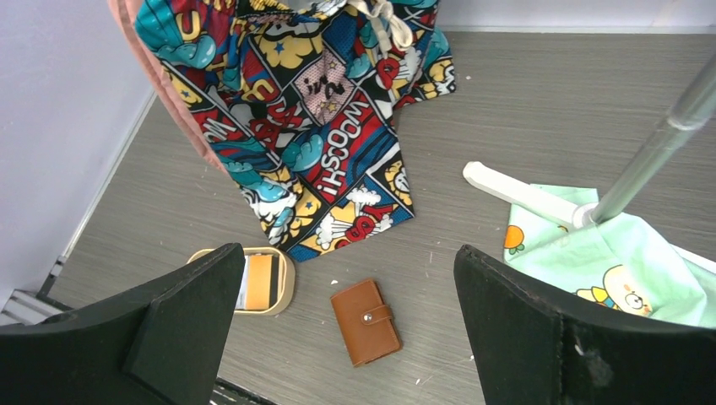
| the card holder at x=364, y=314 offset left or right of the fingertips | 0.7 inches to the right. |
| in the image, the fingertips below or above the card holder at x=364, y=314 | Above. |
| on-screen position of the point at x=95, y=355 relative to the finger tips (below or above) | Below. |
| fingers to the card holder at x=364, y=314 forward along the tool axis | 5.1 inches. |
